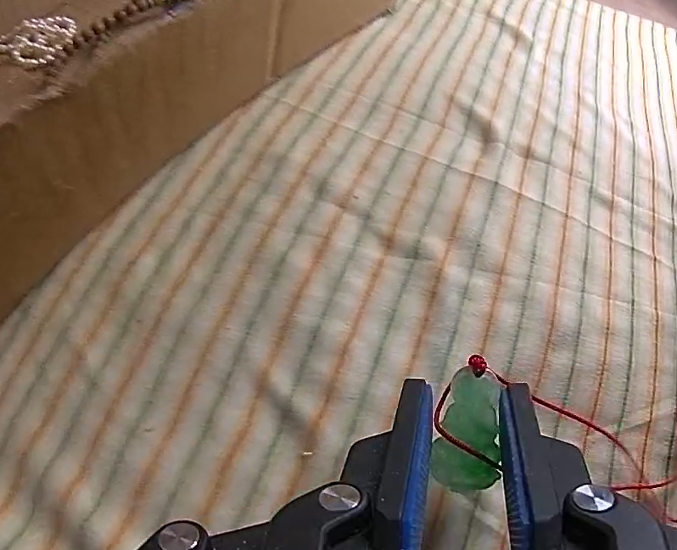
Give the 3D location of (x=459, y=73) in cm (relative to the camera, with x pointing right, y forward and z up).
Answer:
(5.2, 22.0, 9.1)

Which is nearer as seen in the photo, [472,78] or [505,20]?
[472,78]

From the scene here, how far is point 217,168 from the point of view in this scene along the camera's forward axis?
181 millimetres

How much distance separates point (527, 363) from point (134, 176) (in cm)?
14.0

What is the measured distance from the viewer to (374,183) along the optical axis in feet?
0.59

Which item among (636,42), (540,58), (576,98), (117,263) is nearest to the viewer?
(117,263)

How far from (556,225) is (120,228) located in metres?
0.15

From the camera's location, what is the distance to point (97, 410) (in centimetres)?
13.4

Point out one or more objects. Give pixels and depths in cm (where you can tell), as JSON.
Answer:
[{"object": "green pendant", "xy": [470, 434], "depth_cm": 11.6}, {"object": "open cardboard box", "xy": [137, 10], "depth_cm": 22.5}, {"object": "pearl strand", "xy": [34, 38]}, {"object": "striped cloth", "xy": [502, 171], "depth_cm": 18.4}]

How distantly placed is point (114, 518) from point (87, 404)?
3.3 centimetres

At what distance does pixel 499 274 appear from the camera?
0.521 ft

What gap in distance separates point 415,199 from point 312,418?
8.2 centimetres

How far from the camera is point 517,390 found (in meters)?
0.11

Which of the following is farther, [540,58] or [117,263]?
[540,58]

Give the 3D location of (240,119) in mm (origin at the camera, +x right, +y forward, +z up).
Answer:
(-40, 195, 59)

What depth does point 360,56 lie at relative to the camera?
222 mm

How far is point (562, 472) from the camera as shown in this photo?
0.08 m

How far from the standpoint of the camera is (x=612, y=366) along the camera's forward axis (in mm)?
141
